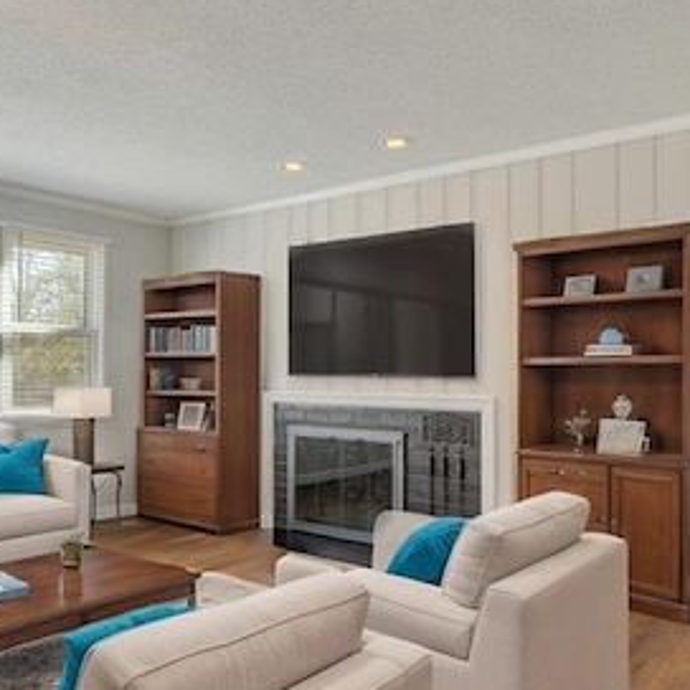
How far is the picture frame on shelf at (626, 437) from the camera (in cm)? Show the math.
Opposite edges: (596, 437), (650, 437)
Actual size ≈ 28.9 cm
Apparent size = 650 - 596 = 54 px
Focal length ≈ 740 px
Depth = focal length * actual size / apparent size = 740 * 28.9 / 54 = 396.0 cm
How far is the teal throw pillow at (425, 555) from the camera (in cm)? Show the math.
Opposite edges: (446, 516), (419, 582)
Actual size ≈ 21.6 cm
Apparent size = sqrt((446 - 419)^2 + (582 - 516)^2) = 71 px
Depth = focal length * actual size / apparent size = 740 * 21.6 / 71 = 225.1 cm
